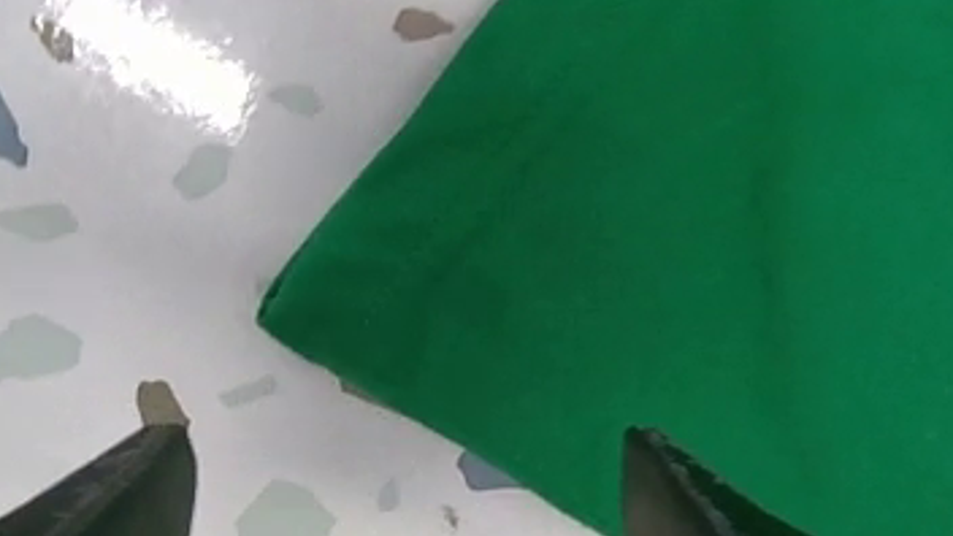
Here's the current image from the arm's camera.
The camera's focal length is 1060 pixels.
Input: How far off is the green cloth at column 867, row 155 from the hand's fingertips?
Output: approximately 8.9 centimetres
